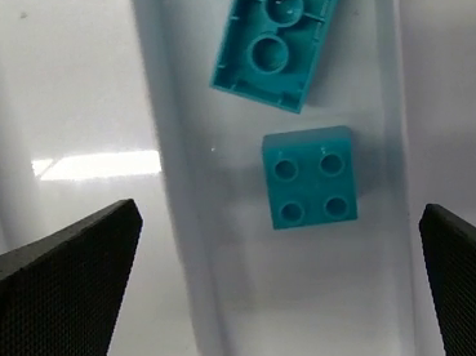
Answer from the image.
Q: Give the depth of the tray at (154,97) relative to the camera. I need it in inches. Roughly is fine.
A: 7
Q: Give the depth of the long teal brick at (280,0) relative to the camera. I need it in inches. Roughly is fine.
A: 6
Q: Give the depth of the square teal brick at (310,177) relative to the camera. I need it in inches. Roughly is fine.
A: 7
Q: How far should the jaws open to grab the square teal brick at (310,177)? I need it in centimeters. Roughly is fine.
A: 3
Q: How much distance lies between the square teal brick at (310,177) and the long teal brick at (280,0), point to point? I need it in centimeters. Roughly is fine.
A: 6
